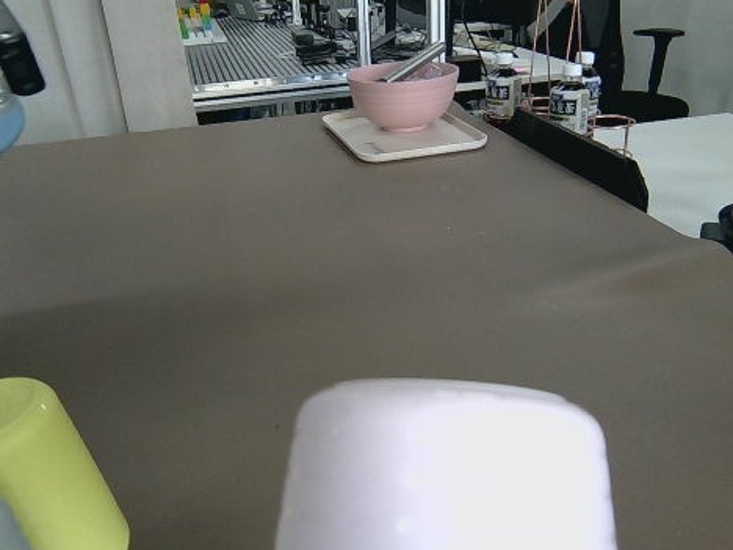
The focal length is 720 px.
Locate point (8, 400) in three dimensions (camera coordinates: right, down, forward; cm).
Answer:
(-14.7, 5.1, 29.8)

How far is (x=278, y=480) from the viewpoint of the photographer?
1.599 ft

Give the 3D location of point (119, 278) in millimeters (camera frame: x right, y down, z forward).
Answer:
(-269, 3, 788)

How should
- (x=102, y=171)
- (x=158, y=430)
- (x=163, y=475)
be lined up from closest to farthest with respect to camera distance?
(x=163, y=475)
(x=158, y=430)
(x=102, y=171)

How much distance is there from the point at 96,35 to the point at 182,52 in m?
0.21

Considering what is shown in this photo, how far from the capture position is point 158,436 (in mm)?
535

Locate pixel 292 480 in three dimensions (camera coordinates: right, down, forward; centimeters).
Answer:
(-1.4, 4.0, 14.1)

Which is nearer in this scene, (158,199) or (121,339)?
(121,339)

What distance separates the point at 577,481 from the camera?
5.04 inches

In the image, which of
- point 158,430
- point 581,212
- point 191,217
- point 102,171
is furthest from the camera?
point 102,171

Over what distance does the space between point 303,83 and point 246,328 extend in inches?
55.42

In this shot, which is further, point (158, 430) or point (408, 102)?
point (408, 102)

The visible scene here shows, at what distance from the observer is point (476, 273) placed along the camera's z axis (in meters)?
0.75

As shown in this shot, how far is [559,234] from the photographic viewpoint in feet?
2.72

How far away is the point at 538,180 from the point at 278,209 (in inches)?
14.23

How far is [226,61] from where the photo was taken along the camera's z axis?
7.432 feet

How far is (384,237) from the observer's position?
0.85 m

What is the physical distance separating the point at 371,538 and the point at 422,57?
124.9 cm

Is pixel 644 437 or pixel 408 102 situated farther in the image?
pixel 408 102

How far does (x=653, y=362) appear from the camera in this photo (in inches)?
23.11

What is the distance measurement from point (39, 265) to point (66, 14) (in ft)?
3.78

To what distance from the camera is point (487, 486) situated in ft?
0.41

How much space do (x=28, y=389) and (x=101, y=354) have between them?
1.162 feet
